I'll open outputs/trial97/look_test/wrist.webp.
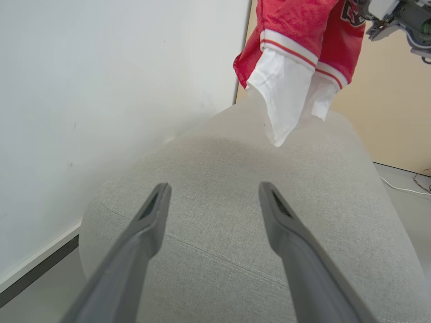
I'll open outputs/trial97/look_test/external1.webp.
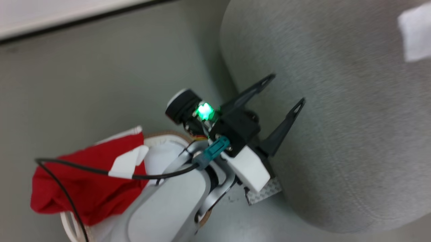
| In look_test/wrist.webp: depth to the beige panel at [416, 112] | 115.9 cm |
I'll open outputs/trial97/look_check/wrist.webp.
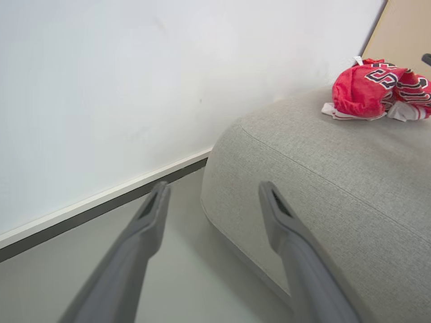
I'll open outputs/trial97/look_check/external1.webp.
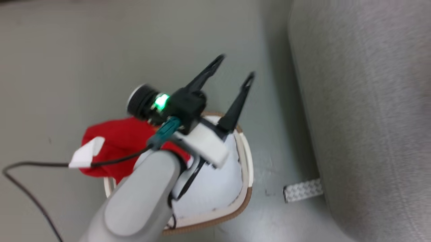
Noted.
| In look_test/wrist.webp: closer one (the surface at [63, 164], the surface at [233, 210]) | The surface at [233, 210] |
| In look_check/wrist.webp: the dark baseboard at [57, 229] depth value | 50.3 cm |
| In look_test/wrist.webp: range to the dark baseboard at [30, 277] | 50.4 cm |
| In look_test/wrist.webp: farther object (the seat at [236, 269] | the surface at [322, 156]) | The surface at [322, 156] |
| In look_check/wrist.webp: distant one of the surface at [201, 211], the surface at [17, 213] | The surface at [201, 211] |
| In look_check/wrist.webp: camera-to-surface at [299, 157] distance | 33.8 cm |
